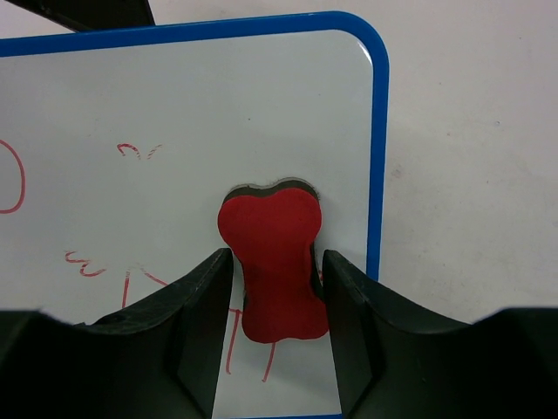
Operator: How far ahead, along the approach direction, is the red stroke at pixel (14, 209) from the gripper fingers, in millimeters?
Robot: 12
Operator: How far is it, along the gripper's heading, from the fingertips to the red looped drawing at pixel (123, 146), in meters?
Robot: 0.022
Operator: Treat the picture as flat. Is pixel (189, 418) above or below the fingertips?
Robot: below
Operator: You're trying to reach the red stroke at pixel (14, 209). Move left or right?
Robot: left
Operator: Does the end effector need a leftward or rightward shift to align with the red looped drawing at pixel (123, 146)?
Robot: left
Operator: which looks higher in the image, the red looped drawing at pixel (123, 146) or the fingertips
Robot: the red looped drawing at pixel (123, 146)
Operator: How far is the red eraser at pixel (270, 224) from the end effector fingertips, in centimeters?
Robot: 2.4
